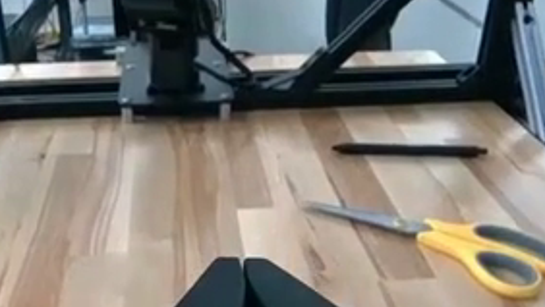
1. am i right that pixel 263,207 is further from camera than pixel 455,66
nope
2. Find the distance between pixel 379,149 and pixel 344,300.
approximately 236 mm
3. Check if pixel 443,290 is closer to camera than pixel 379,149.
yep
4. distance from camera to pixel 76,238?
approximately 486 mm
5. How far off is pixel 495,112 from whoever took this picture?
approximately 738 mm
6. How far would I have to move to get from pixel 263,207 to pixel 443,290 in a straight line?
approximately 162 mm
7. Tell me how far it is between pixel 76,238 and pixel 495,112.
approximately 489 mm
